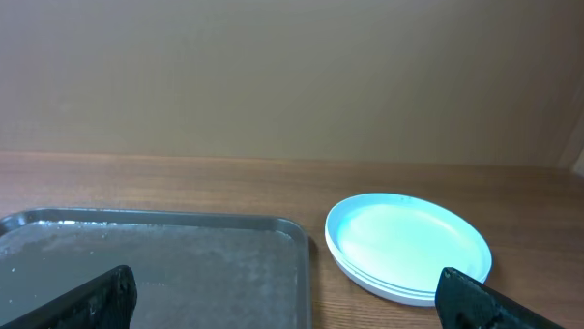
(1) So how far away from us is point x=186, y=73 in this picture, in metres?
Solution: 0.56 metres.
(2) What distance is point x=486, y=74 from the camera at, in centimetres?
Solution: 56 centimetres.
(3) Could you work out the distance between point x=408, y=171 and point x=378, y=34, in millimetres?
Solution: 255 millimetres.
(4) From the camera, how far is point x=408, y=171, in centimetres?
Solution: 60 centimetres.
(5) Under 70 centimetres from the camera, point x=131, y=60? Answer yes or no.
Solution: Yes.
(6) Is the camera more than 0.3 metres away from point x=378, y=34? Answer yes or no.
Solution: Yes.
